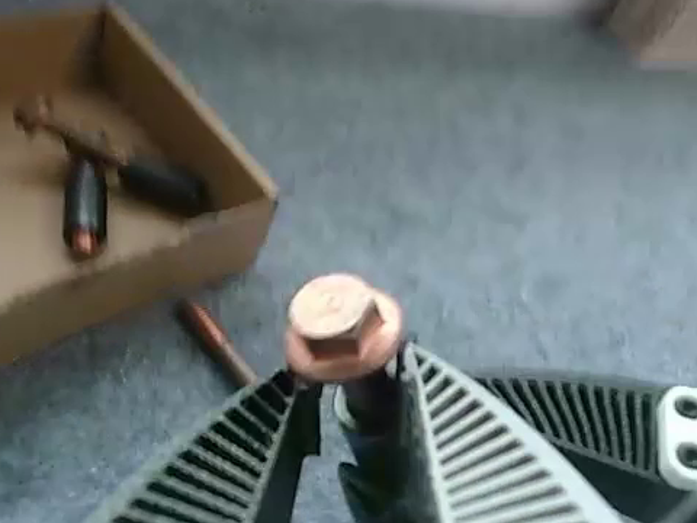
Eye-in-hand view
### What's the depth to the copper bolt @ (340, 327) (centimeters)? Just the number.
10.5

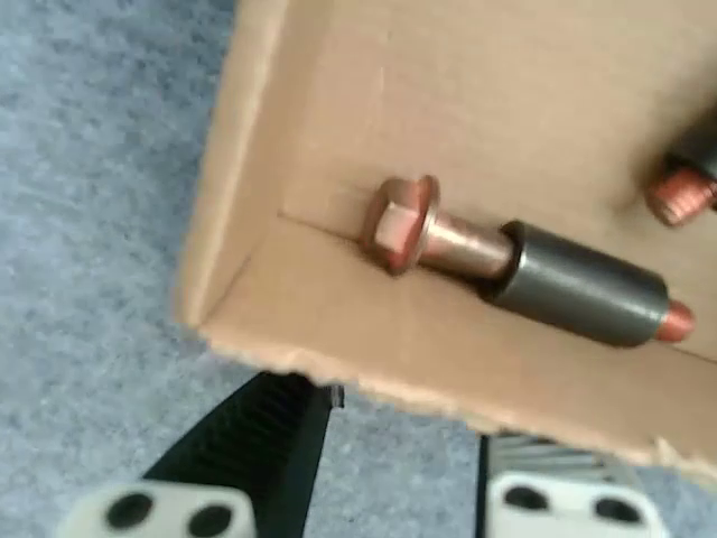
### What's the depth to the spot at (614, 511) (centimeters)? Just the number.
7.1

